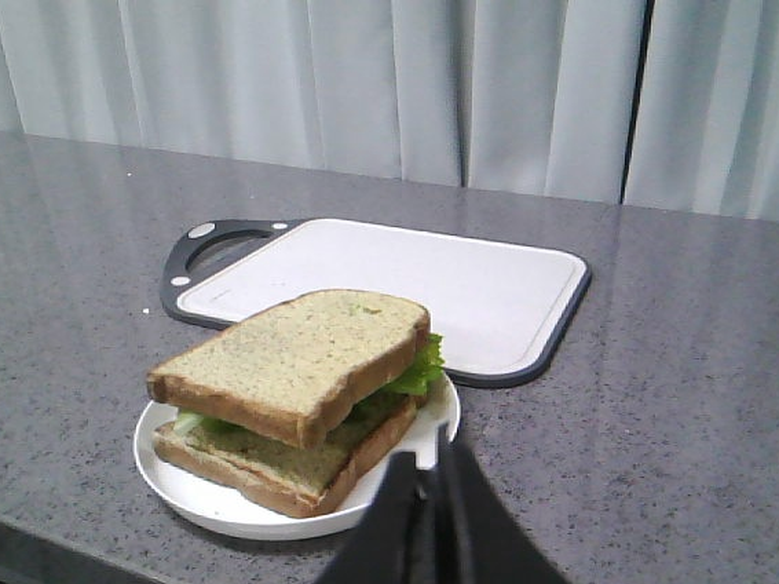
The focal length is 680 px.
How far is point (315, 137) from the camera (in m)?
0.910
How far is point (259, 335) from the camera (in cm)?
39.2
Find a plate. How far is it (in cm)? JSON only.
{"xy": [218, 508], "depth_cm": 34.9}
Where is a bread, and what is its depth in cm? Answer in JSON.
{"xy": [284, 375], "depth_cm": 34.6}
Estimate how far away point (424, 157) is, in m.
0.859
